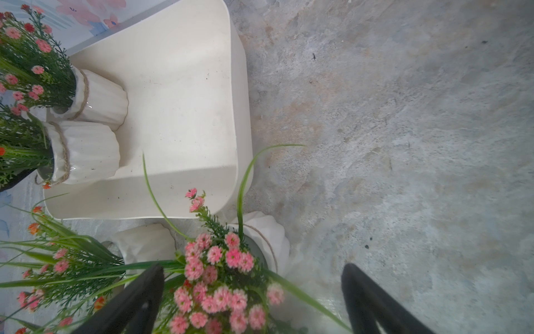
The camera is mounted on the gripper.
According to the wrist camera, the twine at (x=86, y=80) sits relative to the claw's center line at 7.0 cm up.
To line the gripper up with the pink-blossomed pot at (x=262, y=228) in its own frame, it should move 0.6 cm right and 6.1 cm down.
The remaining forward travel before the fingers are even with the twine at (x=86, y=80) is 26.1 cm.
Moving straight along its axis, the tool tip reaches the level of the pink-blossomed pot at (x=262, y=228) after 9.3 cm.
